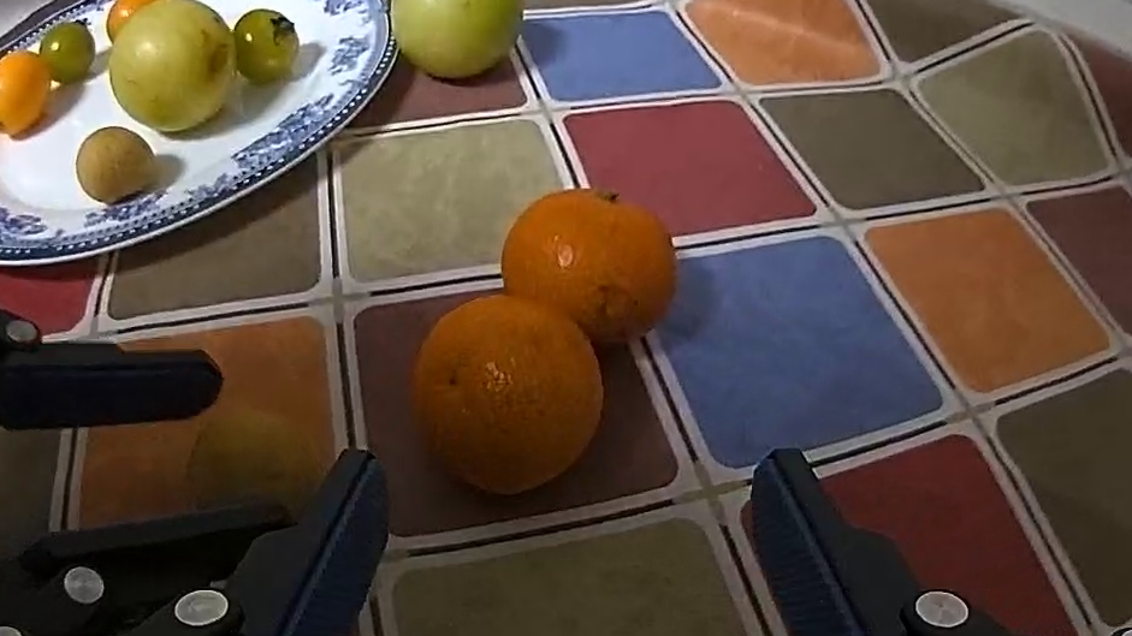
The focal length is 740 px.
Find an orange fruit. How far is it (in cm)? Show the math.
Position in the image: (509, 392)
Endpoints: (417, 358), (593, 432)
Size in pixels = √((593 - 417)² + (432 - 358)²) = 191 px
Physical size ≈ 3.9 cm
Distance = focal length × physical size / size in pixels = 740 × 3.9 / 191 = 15.1 cm
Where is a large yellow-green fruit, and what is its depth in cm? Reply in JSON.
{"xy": [175, 51], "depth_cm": 21.9}
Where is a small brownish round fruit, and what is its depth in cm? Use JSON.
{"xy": [114, 159], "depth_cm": 20.7}
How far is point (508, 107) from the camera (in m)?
0.262
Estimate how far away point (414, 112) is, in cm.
25.8
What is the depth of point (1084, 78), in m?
0.248
